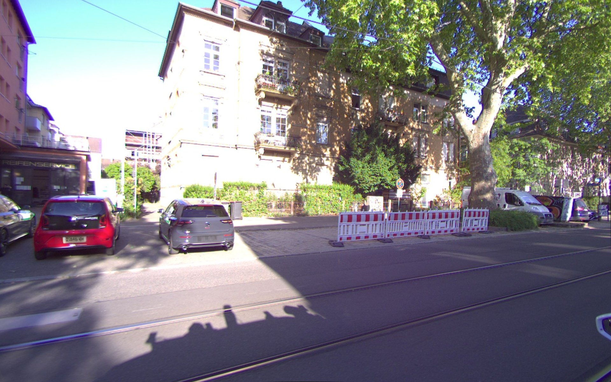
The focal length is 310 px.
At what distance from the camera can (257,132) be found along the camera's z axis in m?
22.7

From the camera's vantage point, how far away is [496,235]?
13.7 m

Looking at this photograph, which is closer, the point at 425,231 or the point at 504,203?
the point at 425,231

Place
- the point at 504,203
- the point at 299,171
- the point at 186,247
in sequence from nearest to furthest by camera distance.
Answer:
the point at 186,247 → the point at 504,203 → the point at 299,171

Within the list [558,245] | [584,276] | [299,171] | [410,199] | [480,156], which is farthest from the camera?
[410,199]

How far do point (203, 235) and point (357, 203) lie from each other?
16.7m

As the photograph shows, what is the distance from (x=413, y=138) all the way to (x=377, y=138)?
30.3ft

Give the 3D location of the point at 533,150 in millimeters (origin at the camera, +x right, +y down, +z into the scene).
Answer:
(31922, -5873, 44279)

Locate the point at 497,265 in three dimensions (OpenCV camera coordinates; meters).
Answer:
(4.38, 1.59, 7.22)

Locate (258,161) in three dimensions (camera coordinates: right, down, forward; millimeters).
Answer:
(-3592, -2247, 22765)

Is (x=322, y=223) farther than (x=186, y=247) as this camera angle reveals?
Yes

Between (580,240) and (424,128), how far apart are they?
22.4 m

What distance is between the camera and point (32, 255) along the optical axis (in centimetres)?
766

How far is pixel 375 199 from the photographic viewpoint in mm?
24068

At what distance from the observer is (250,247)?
9.50 meters

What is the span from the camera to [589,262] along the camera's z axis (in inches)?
302

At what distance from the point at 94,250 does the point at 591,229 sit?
75.3ft

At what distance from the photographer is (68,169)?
26.5m

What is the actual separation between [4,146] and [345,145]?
2711cm

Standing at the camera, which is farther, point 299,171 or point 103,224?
point 299,171

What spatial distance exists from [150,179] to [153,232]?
28849mm

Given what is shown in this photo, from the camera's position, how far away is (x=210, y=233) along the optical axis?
8606 millimetres

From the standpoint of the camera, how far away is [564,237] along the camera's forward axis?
12.8m
